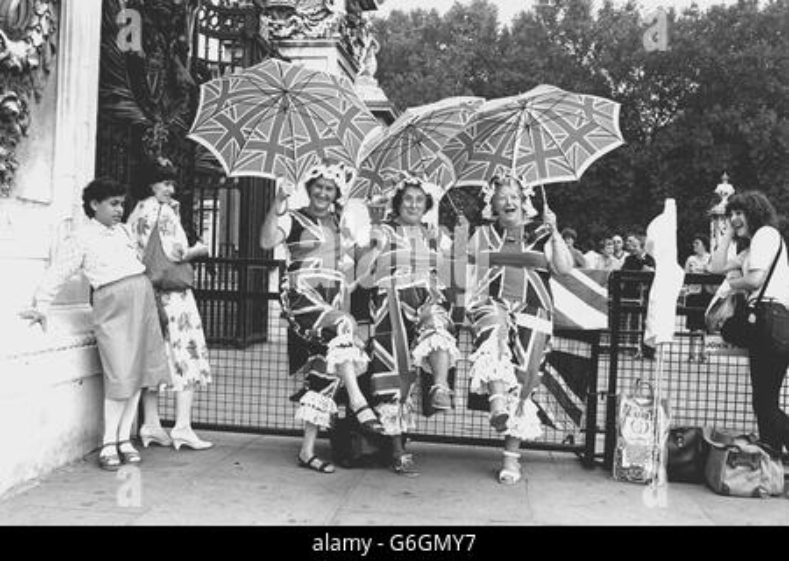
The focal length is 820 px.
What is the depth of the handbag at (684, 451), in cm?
525.0
